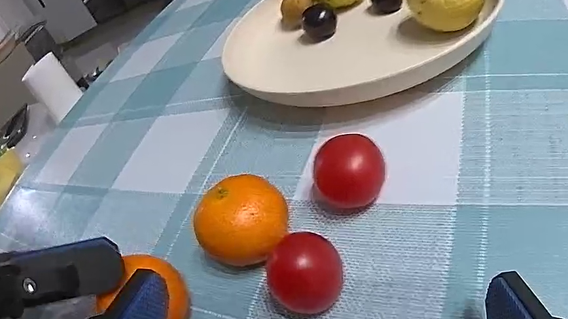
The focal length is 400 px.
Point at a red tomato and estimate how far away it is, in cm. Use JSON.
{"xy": [305, 270], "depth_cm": 13.7}
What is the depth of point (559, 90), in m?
0.19
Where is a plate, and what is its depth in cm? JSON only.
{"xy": [374, 55], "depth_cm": 25.4}
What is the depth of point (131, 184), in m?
0.26
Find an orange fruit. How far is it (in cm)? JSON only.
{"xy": [240, 221], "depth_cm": 16.1}
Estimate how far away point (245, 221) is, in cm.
16.1
